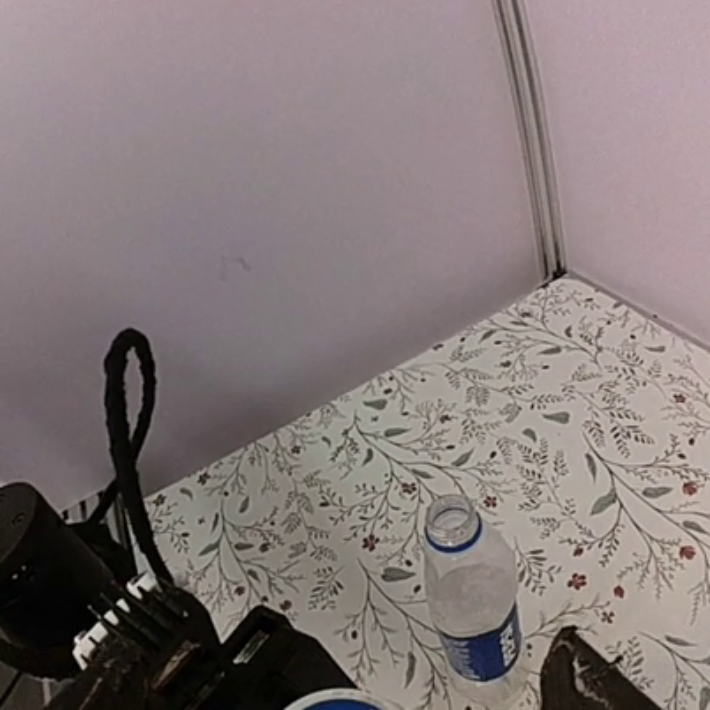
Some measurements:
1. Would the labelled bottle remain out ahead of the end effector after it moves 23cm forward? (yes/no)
no
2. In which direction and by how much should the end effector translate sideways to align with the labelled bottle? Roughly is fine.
right by 8cm
